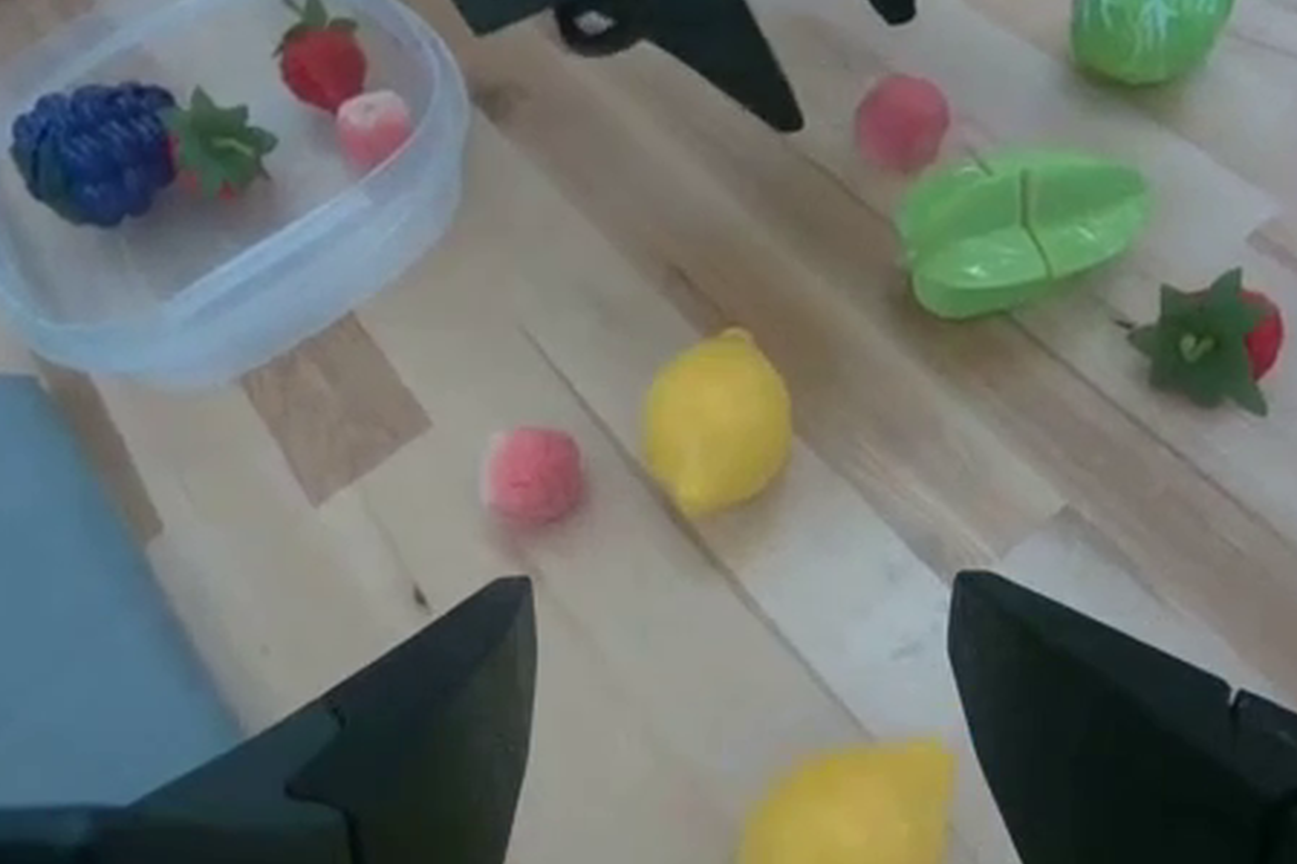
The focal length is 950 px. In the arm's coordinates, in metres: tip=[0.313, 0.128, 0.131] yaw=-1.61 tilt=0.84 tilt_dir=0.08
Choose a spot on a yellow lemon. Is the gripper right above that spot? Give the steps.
Yellow lemon: at (842, 850)
Spot straight below the gripper: (774, 782)
Error right in the picture: about 0.014 m
Error up in the picture: about -0.018 m
Picture right, in the arm's axes = (cos(yaw), sin(yaw)) = (cos(-1.61), sin(-1.61)) = (-0.039, -0.999)
Picture up, in the arm's axes = (-sin(yaw), cos(yaw)) = (0.999, -0.039)
Move = error right * picture right + error up * picture up = 0.014 * (-0.039, -0.999) + (-0.018) * (0.999, -0.039) = (-0.019, -0.013) m
Target = tip + move = (0.313, 0.128) + (-0.019, -0.013) = (0.294, 0.115) m
Distance to move = sqrt((-0.019)^2 + (-0.013)^2) = 0.023 m
Lined up (within 0.02 m)? 0.023 >= 0.02, so no
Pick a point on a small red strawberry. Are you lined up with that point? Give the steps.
Small red strawberry: at (220, 143)
Spot straight below the gripper: (774, 782)
Error right in the picture: about -0.186 m
Error up in the picture: about 0.218 m
Picture right, in the arm's axes = (cos(yaw), sin(yaw)) = (cos(-1.61), sin(-1.61)) = (-0.039, -0.999)
Picture up, in the arm's axes = (-sin(yaw), cos(yaw)) = (0.999, -0.039)
Move = error right * picture right + error up * picture up = -0.186 * (-0.039, -0.999) + 0.218 * (0.999, -0.039) = (0.225, 0.177) m
Target = tip + move = (0.313, 0.128) + (0.225, 0.177) = (0.538, 0.305) m
Distance to move = sqrt(0.225^2 + 0.177^2) = 0.286 m
Lined up (within 0.02 m)? 0.286 >= 0.02, so no
